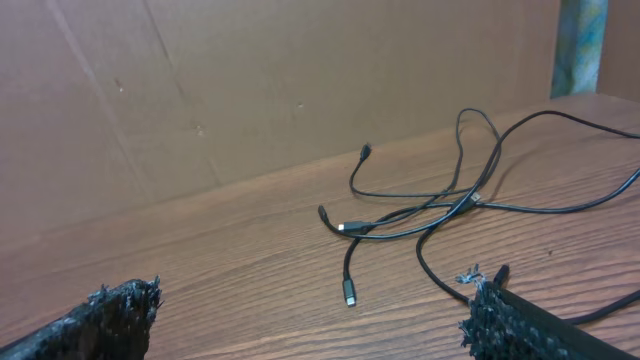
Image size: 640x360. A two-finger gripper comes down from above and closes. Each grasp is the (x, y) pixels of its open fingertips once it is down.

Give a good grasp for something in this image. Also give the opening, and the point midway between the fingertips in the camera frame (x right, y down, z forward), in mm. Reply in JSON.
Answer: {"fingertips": [[437, 212], [457, 224]], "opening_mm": 31, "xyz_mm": [154, 48, 384]}

